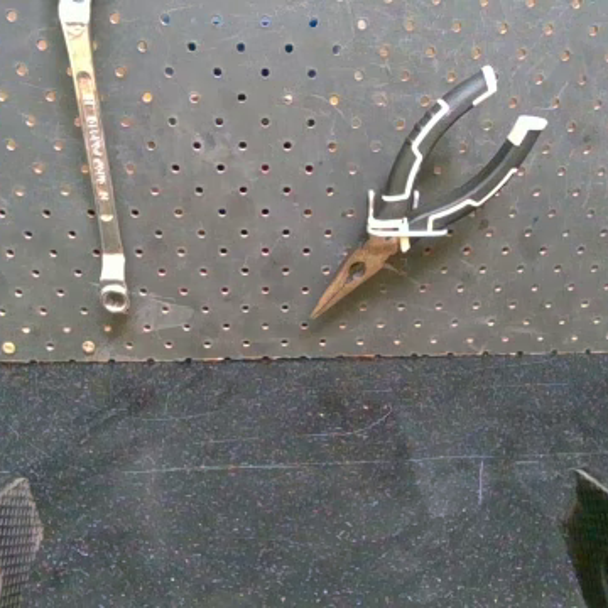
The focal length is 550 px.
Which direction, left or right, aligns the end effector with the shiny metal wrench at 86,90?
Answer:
left
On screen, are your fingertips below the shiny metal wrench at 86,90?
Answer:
yes
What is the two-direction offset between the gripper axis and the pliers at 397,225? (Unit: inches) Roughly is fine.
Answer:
right: 2, down: 1
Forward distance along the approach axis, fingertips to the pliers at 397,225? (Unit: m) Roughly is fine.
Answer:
0.23
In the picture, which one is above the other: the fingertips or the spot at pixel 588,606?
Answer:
the fingertips
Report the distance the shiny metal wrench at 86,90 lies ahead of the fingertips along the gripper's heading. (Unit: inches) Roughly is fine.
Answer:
9
